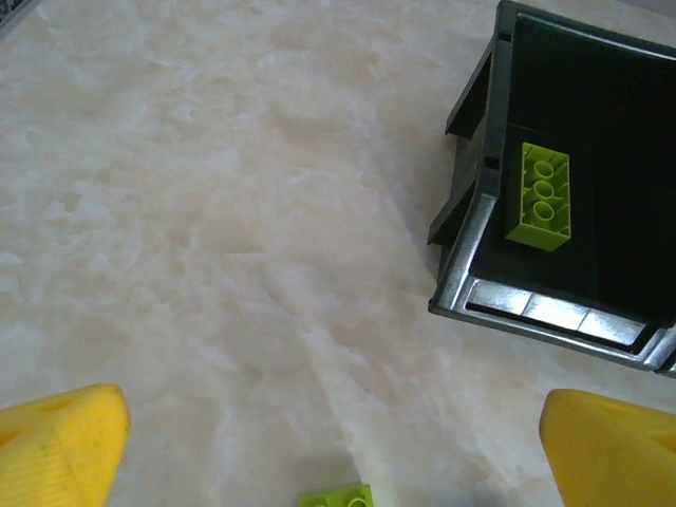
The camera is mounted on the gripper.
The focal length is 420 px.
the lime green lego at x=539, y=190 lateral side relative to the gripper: right
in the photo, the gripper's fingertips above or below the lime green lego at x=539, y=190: below
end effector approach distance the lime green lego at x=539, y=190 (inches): 7.2
